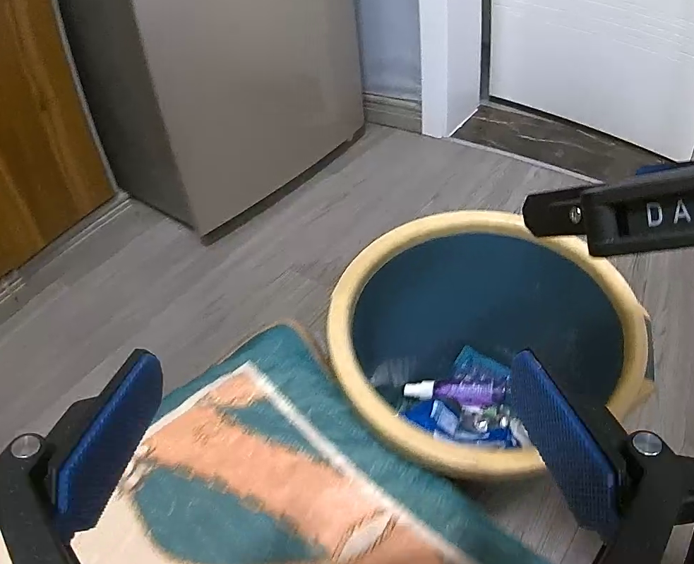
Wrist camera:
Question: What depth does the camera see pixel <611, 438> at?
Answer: In this image, the depth of pixel <611, 438> is roughly 3 inches.

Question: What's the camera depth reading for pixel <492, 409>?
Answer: The depth of pixel <492, 409> is 19 inches.

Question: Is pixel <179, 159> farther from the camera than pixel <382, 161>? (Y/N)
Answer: N

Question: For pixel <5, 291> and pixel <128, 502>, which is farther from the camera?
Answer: As for pixel <5, 291> and pixel <128, 502>, the farther away is pixel <5, 291>.

